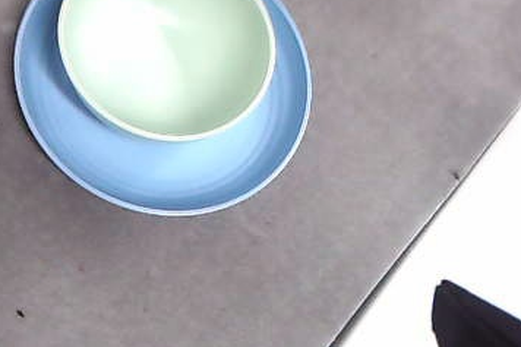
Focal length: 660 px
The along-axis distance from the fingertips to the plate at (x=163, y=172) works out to 30.2 centimetres.
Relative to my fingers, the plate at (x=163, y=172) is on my left.
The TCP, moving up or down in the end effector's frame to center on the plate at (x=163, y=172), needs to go 10.2 centimetres down.
